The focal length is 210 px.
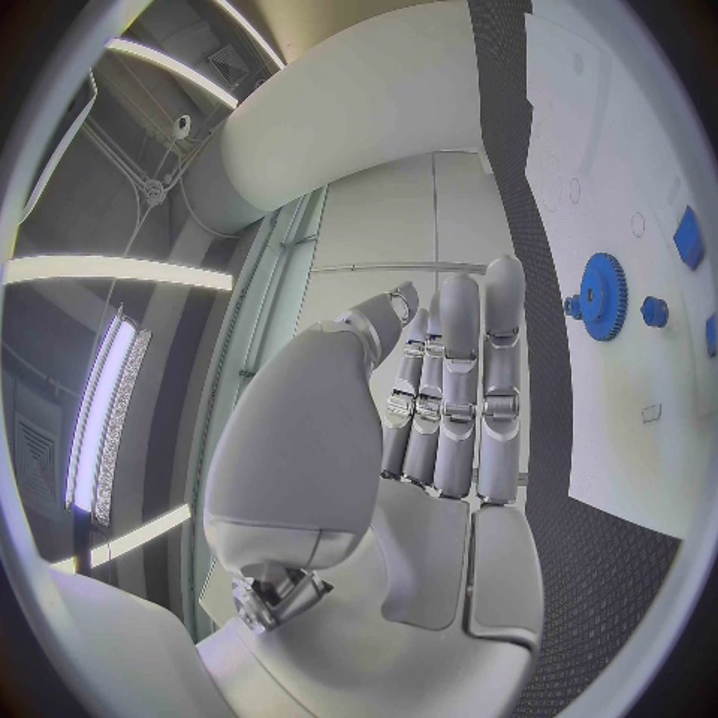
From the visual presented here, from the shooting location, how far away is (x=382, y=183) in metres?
1.31

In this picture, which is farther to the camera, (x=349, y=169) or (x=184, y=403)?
(x=184, y=403)

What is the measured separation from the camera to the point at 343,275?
4.123 feet

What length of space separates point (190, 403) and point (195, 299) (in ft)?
2.50

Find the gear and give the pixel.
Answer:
(602, 293)

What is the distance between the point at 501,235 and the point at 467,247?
0.24 meters

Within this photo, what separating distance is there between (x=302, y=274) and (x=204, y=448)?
5.169ft

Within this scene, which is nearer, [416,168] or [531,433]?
[531,433]

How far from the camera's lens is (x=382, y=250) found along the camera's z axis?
120.2 cm

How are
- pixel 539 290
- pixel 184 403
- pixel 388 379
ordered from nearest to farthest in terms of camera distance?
pixel 539 290 → pixel 388 379 → pixel 184 403

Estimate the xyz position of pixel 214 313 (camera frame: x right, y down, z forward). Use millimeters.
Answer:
(-1366, -346, 1572)

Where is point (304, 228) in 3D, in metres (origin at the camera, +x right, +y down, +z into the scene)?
(-0.644, -1.170, 2.021)

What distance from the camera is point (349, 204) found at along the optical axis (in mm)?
1376

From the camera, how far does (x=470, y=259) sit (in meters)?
1.01

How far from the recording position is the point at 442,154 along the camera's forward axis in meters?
1.18

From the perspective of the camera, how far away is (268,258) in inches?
75.74

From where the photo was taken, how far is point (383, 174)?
1330 mm

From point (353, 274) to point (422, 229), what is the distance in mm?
491
